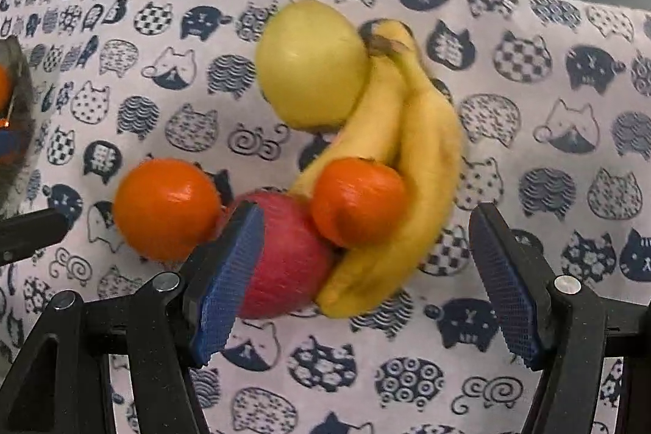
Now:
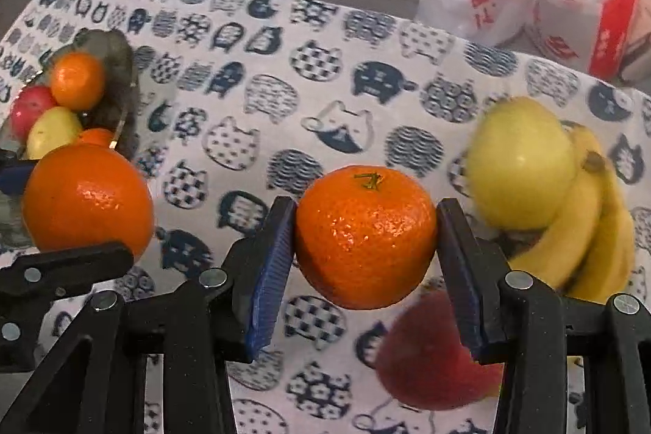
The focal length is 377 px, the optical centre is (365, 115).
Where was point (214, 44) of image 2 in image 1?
[84, 26]
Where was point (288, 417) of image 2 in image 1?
hidden
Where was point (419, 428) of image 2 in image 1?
[264, 346]
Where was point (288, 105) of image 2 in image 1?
[129, 60]
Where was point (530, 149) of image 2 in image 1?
[302, 43]
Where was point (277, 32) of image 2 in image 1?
[122, 2]
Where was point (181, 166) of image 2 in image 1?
[57, 131]
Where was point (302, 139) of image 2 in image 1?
[142, 85]
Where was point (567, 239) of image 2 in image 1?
[368, 130]
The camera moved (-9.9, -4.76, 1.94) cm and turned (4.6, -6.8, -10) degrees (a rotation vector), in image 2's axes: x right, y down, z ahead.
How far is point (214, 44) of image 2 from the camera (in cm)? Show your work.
Match in image 1: (84, 26)
Lens distortion: too large to triangulate
Estimated depth: about 33.0 cm
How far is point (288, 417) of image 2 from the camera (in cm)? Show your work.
Match in image 1: hidden, so can't triangulate
Estimated depth: about 17.9 cm
